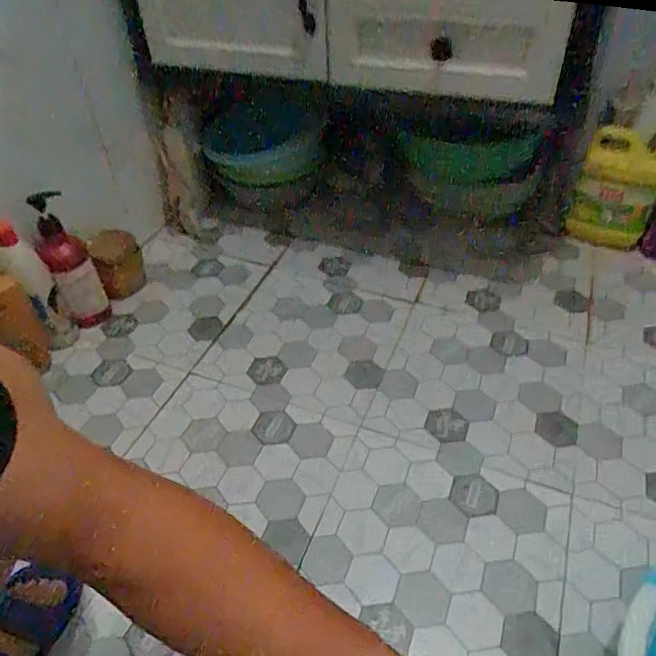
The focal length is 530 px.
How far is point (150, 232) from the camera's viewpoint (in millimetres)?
1172

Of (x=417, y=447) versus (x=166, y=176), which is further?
(x=166, y=176)

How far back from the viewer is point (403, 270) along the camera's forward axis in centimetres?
105.4

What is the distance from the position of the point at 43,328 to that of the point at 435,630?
71.7cm

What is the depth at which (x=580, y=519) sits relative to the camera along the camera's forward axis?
0.681 metres

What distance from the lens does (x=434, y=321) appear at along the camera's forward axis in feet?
3.168

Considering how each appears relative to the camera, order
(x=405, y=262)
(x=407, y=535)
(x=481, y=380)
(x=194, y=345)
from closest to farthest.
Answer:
(x=407, y=535) < (x=481, y=380) < (x=194, y=345) < (x=405, y=262)

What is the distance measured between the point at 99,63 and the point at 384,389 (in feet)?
2.385

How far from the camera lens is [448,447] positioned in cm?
76.7

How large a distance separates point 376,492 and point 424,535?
3.27 inches

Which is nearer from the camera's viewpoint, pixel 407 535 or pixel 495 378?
pixel 407 535

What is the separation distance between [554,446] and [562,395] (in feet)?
0.298

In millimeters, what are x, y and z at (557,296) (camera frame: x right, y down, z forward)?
(453, -61, 1042)

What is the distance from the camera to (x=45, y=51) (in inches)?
32.51

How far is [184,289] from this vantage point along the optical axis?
1025 mm

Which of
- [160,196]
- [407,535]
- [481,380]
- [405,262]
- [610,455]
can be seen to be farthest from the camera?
[160,196]

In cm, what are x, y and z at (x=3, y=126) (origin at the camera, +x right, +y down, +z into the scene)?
(-50.4, -31.4, 82.1)

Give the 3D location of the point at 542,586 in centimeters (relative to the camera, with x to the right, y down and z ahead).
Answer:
(25.3, 30.4, 62.2)

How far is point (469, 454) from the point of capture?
2.477 feet

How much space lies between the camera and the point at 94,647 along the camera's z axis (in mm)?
582

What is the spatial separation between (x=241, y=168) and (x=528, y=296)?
1.997 feet

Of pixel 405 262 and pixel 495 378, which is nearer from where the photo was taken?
pixel 495 378

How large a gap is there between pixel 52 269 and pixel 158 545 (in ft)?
2.290
